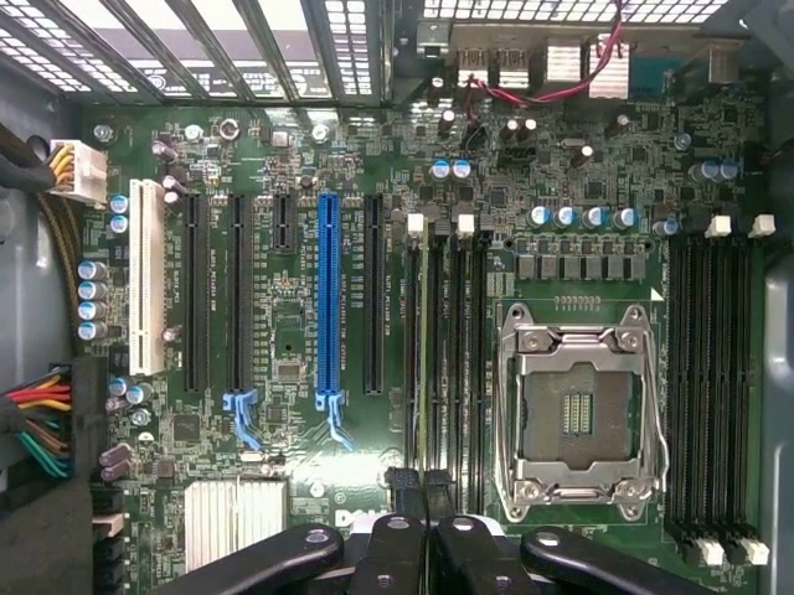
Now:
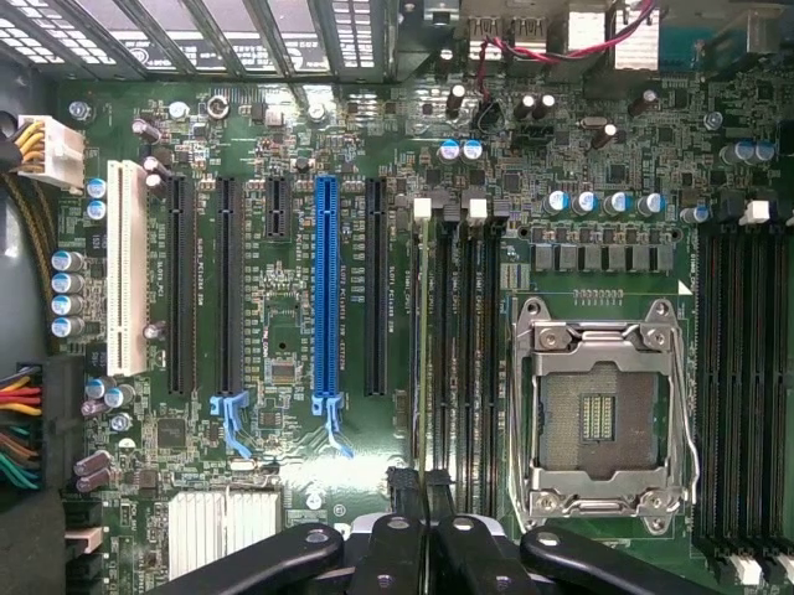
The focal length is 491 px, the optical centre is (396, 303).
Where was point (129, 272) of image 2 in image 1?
[149, 280]
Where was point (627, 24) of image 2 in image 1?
[600, 57]
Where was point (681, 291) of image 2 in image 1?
[654, 298]
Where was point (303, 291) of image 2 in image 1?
[307, 298]
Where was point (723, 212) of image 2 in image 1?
[690, 226]
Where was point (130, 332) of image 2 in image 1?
[150, 335]
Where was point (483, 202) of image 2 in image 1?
[470, 218]
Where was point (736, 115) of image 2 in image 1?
[703, 137]
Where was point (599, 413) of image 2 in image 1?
[578, 409]
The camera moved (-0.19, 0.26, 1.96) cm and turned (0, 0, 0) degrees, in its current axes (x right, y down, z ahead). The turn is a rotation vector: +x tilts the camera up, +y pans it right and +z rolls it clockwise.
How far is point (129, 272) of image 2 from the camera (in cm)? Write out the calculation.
Same point in image 1: (149, 280)
Lens distortion: small
With the camera's turn undone = (149, 280) rotated by (0, 0, 0) degrees = (149, 280)
Disparity in x = 149 - 129 = 20 px
Pixels from centre = 149 - 396 = -247 px
Depth = (focal length · move right - pixels from centre · move ahead) / disparity = (491 · (-0.19) - (-247) · 1.96) / 20 = (-93.29 - (-484.12)) / 20 = 390.83 / 20 = 19.5 cm
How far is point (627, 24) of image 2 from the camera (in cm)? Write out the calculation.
Same point in image 1: (600, 57)
Lens distortion: small
With the camera's turn undone = (600, 57) rotated by (0, 0, 0) degrees = (600, 57)
Disparity in y = 57 - 24 = 33 px
Pixels from centre = 57 - 303 = -246 px
Depth = (focal length · move down - pixels from centre · move ahead) / disparity = (491 · 0.26 - (-246) · 1.96) / 33 = (127.66 - (-482.16)) / 33 = 609.82 / 33 = 18.5 cm
